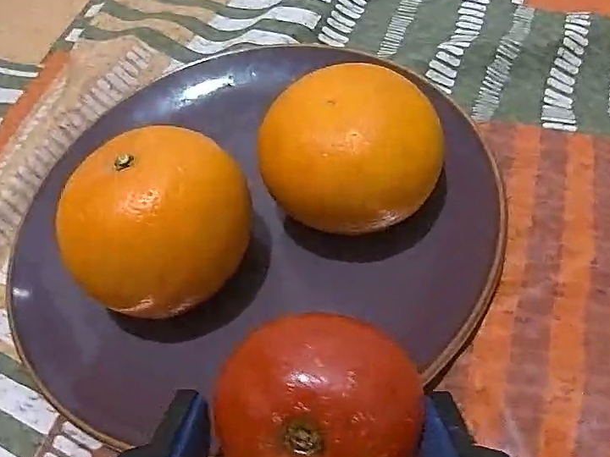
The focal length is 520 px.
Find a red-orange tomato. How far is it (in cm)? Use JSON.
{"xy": [317, 404], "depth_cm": 9.7}
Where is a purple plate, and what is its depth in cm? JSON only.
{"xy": [420, 278], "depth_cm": 16.6}
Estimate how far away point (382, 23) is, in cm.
27.6
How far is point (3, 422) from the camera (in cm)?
15.8
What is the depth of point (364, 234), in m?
0.185
